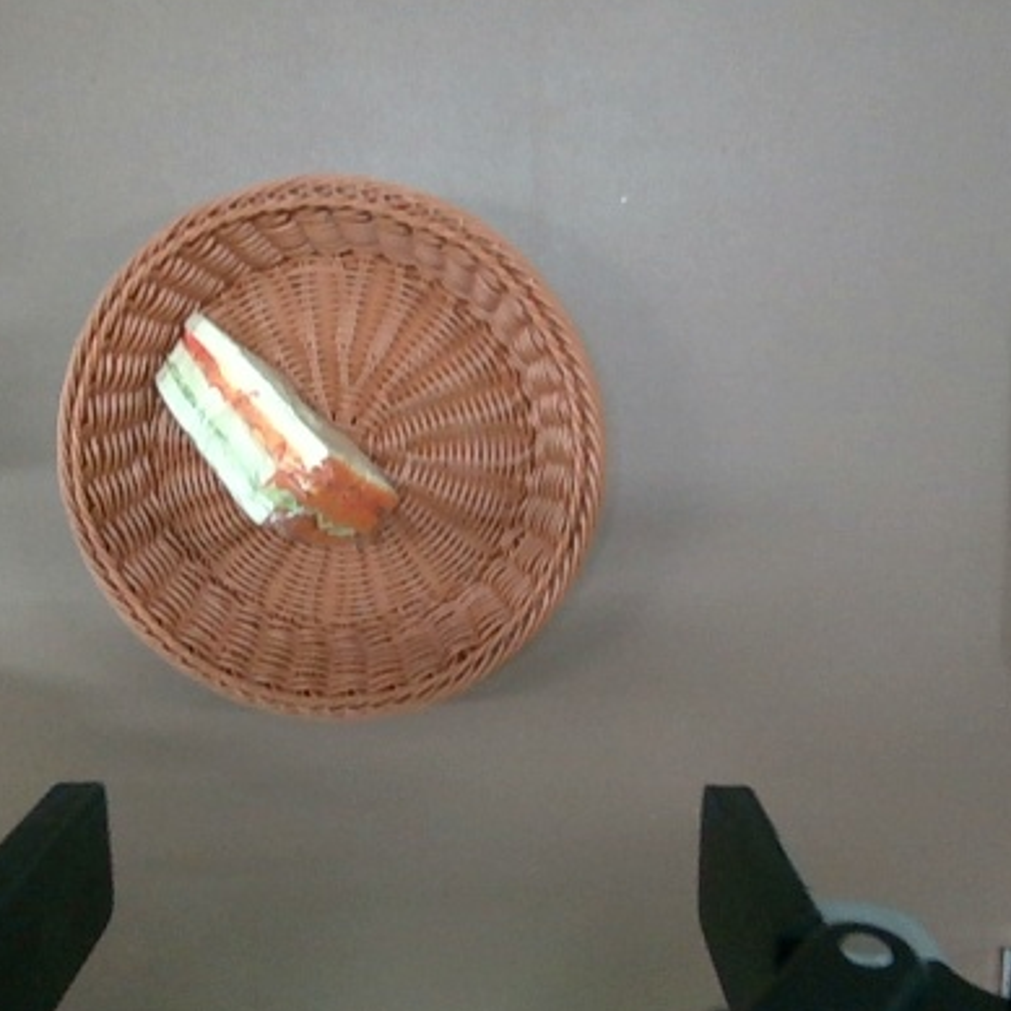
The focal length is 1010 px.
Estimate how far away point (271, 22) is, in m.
0.553
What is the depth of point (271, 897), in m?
0.643
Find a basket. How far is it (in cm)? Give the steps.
Pixel: (409, 323)
Edge pixels: (61, 447), (601, 447)
Apparent span = 601 − 61 = 540 px
Physical span ≈ 28.9 cm
Distance = focal length × physical span / apparent span = 1010 × 28.9 / 540 = 54.1 cm
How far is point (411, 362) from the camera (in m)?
0.572
